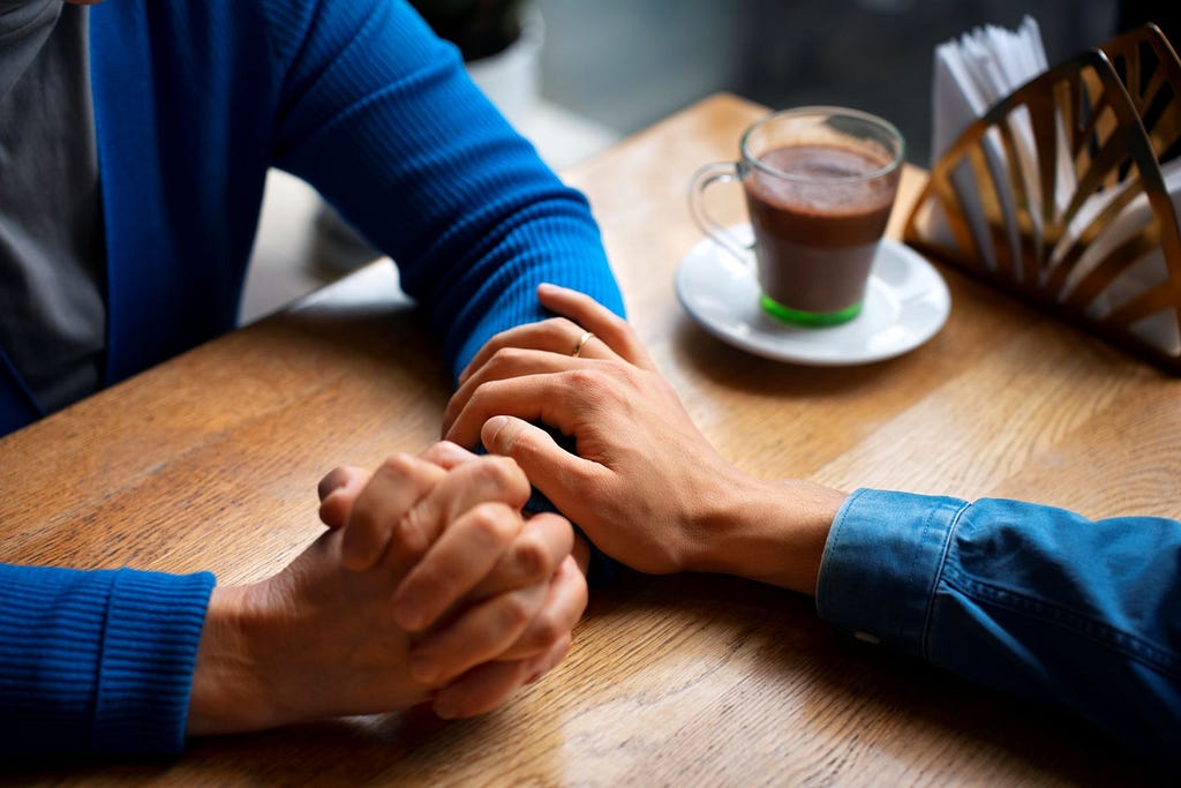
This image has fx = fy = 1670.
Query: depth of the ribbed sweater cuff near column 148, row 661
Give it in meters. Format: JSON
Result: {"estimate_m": 0.677}
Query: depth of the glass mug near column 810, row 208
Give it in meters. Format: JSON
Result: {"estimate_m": 0.871}
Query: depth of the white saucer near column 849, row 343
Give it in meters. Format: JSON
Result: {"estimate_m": 0.895}
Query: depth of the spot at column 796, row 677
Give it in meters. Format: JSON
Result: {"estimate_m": 0.709}
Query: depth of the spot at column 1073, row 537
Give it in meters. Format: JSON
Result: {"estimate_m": 0.707}
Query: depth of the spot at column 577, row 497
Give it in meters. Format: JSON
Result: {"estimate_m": 0.736}
